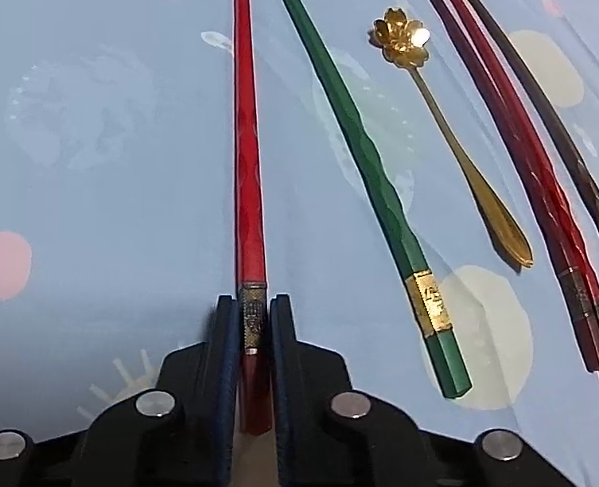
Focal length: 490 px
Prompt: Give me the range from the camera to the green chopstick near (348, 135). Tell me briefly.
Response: 16.6 centimetres or so.

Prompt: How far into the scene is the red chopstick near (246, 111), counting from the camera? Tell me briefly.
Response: About 15.8 centimetres.

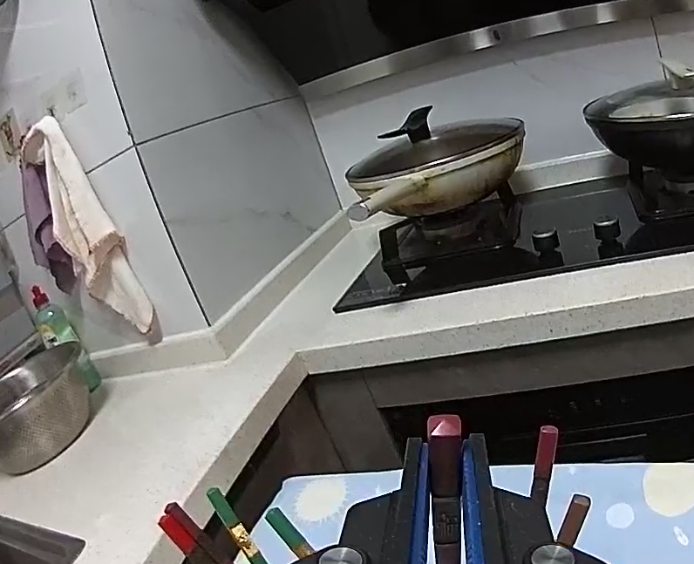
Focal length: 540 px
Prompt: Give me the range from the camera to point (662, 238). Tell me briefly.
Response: 66.6 centimetres or so.

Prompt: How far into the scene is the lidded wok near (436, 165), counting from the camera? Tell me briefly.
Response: About 79.7 centimetres.

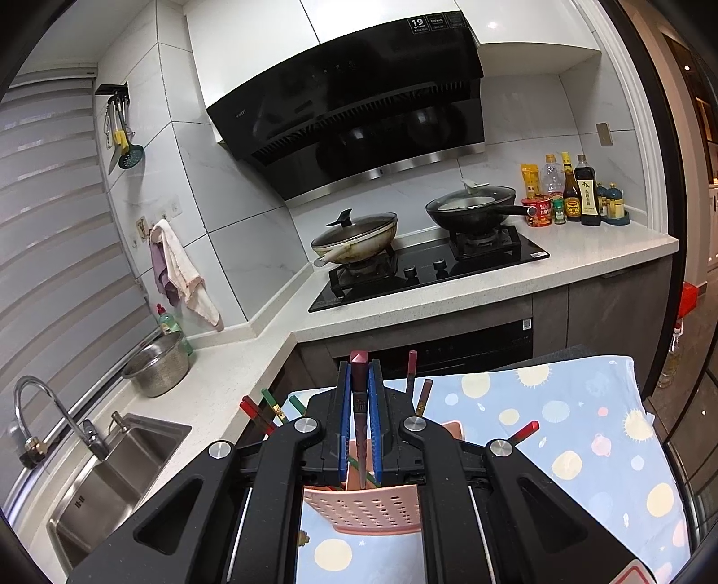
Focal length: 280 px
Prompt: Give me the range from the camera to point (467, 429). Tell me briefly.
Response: 38.1 centimetres or so.

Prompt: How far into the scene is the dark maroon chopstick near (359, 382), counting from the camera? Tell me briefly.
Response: About 10.9 centimetres.

